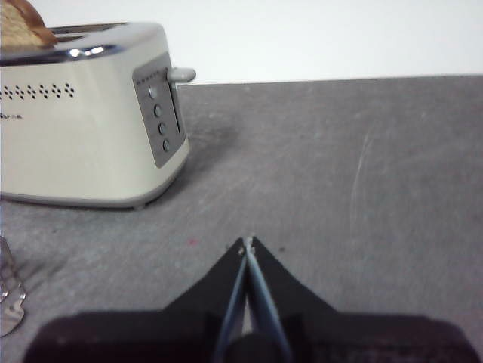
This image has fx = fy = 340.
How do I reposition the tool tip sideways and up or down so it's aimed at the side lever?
Left by 7.2 cm, up by 4.5 cm.
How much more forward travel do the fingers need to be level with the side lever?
About 28.6 cm.
